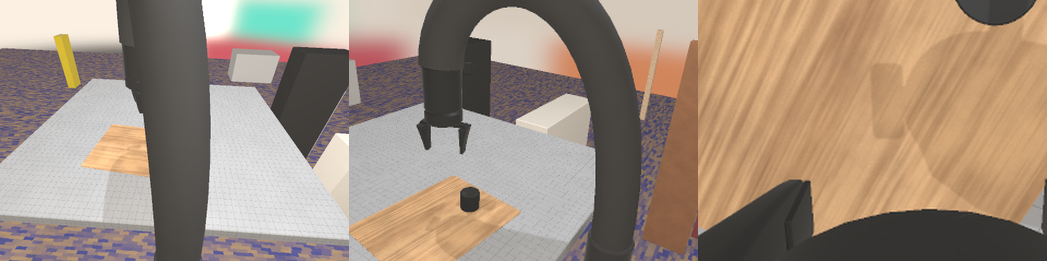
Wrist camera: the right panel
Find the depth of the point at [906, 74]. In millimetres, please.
approximately 298 mm
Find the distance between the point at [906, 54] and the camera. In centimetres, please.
approximately 29.3 cm
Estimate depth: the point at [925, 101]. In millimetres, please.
approximately 303 mm
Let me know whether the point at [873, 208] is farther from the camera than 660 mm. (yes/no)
no
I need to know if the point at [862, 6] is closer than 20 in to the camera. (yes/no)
yes
